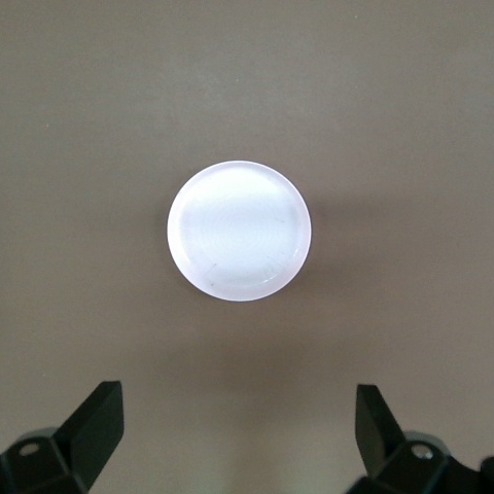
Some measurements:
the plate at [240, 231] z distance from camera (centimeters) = 52.9
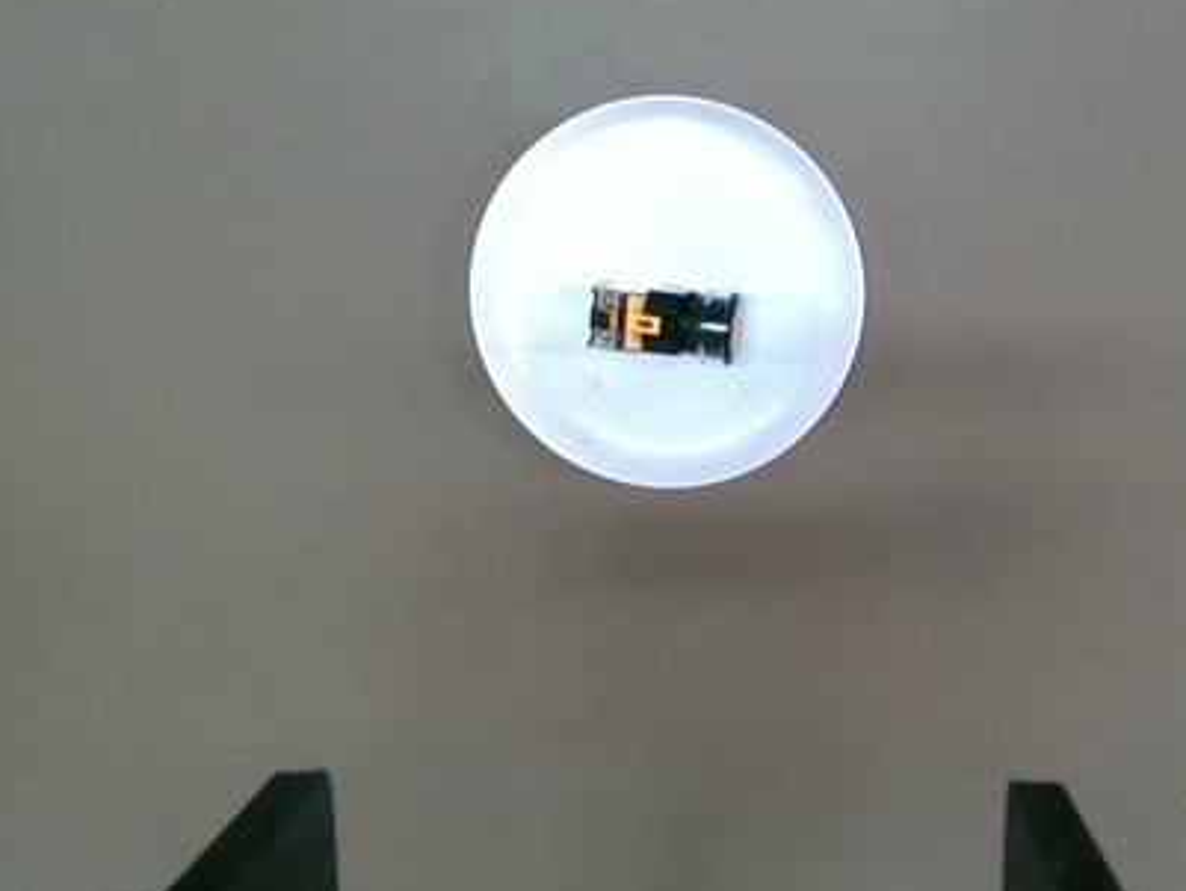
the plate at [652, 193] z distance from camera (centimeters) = 54.5
